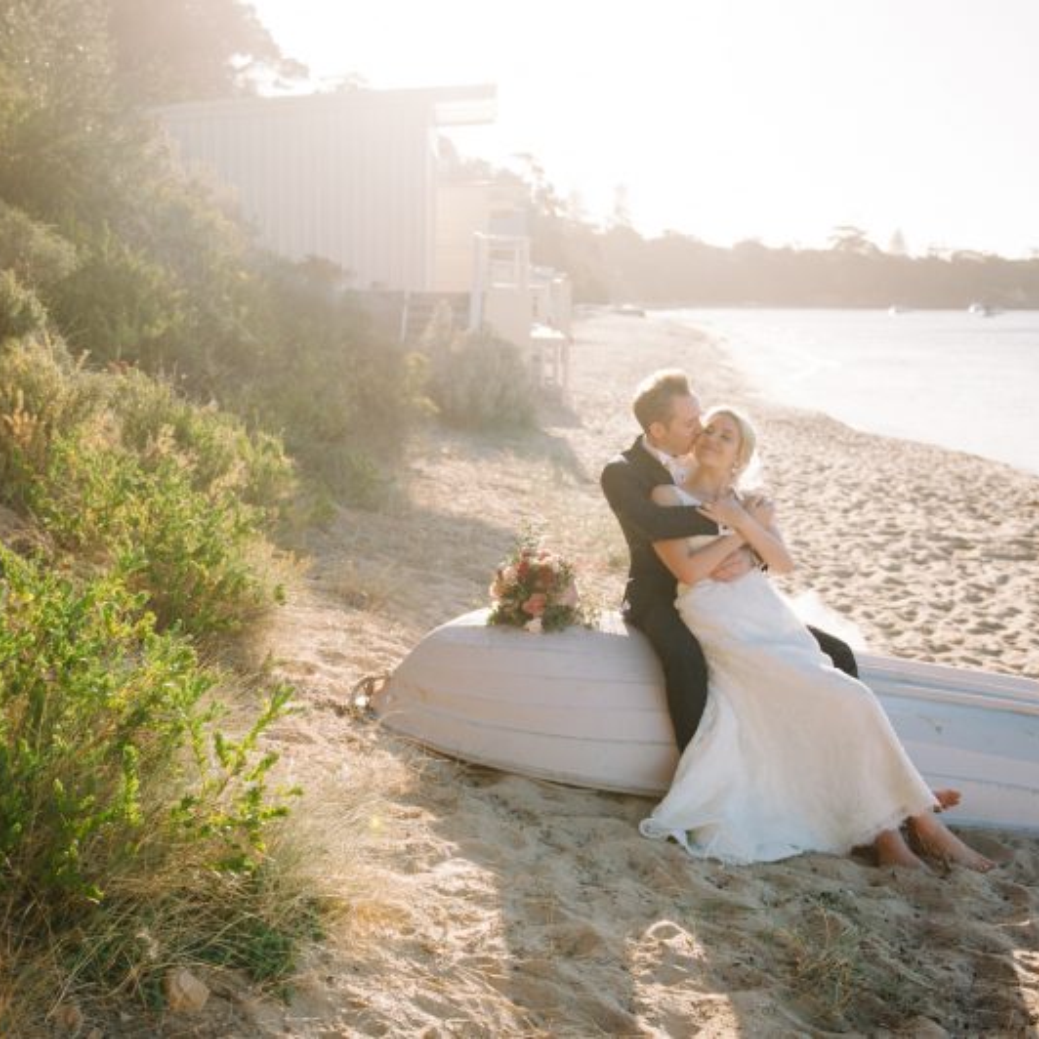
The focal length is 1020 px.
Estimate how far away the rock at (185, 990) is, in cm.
235.5
